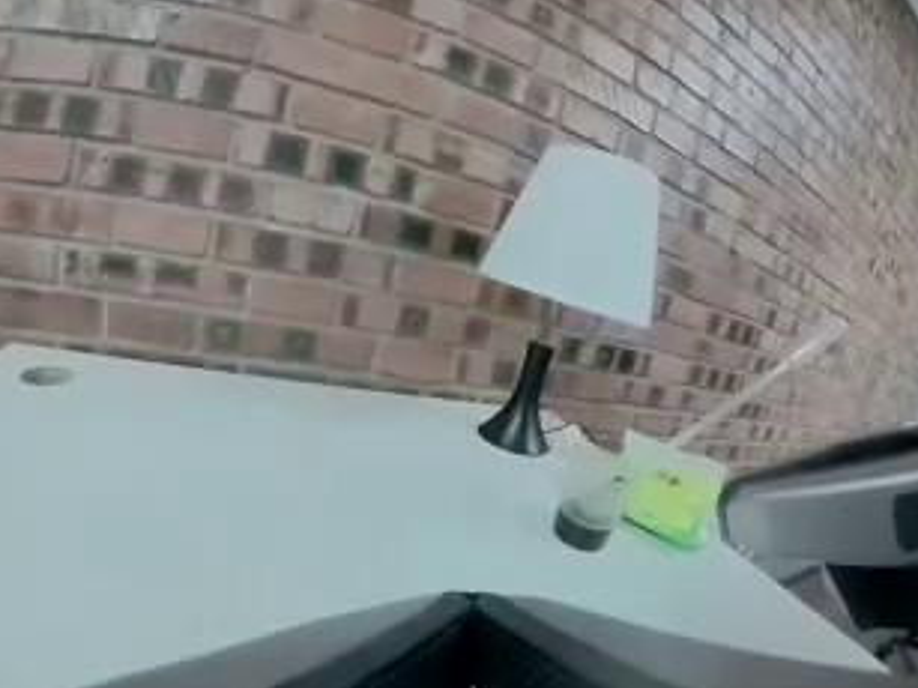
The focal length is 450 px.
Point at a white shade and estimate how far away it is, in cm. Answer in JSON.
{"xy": [575, 243], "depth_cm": 44.5}
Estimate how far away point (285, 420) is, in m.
0.467
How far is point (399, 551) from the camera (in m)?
0.314
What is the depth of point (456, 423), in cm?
60.2
